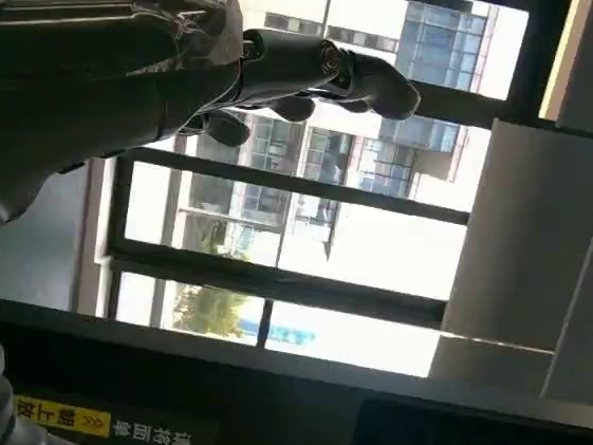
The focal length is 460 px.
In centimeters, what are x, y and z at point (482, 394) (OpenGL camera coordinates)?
(14.3, -13.3, -34.3)

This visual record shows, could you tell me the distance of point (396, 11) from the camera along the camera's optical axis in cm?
191.2

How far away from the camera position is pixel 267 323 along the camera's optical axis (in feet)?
6.885

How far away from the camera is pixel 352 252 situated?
2061 mm

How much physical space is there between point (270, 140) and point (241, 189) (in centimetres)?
25.9

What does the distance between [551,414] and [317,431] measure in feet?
0.579

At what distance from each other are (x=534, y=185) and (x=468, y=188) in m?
0.275

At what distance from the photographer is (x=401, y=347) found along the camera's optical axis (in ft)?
6.714

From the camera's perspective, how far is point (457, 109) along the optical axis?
1914 mm

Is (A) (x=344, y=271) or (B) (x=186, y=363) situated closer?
(B) (x=186, y=363)

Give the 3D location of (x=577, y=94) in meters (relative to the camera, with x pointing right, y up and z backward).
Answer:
(1.101, 0.501, -1.743)

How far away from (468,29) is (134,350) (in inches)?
78.19

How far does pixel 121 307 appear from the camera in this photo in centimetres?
219.7

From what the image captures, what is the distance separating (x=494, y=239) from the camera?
1.791 meters

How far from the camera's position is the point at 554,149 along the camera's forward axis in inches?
68.79

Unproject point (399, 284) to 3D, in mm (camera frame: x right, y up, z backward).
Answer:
(468, -284, -2057)

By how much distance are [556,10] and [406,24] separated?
1.975 ft

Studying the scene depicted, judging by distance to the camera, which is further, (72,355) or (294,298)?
(294,298)

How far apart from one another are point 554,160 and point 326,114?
944 mm

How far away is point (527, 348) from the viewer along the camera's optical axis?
182.5 cm

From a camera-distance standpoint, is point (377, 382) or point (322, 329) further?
point (322, 329)
